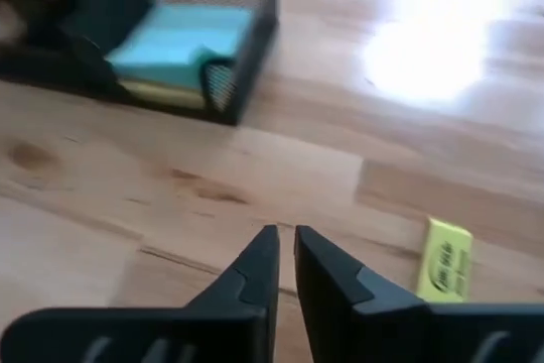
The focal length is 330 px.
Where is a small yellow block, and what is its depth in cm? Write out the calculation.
Position in the image: (444, 259)
Edge pixels: (421, 258), (470, 264)
Apparent span = sqrt((470 - 421)^2 + (264 - 258)^2) = 49 px
Physical span: about 2.4 cm
Distance from the camera = focal length * physical span / apparent span = 330 * 2.4 / 49 = 16.2 cm
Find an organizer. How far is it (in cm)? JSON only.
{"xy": [232, 75], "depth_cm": 20.1}
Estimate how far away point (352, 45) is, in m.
0.254
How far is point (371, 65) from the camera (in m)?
0.242
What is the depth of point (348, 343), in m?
0.060
